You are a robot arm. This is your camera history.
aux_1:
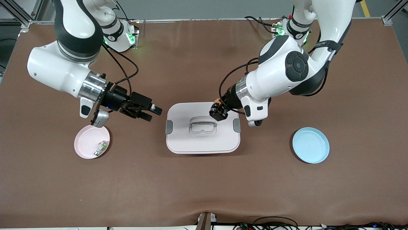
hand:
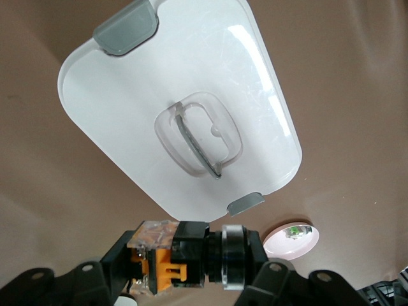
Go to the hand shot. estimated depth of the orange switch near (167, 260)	5.0 inches
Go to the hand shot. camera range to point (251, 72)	11.4 inches
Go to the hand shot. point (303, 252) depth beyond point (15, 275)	5.3 inches
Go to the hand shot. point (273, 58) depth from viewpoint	17.3 inches
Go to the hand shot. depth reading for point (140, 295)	32.2 inches
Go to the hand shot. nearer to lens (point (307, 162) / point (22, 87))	point (22, 87)
